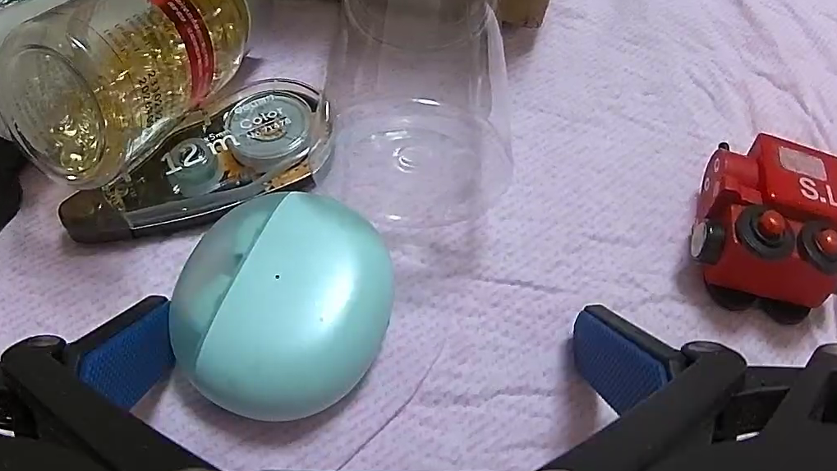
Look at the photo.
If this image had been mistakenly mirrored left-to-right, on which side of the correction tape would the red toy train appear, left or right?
Left

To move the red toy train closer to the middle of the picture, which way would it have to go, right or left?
Left

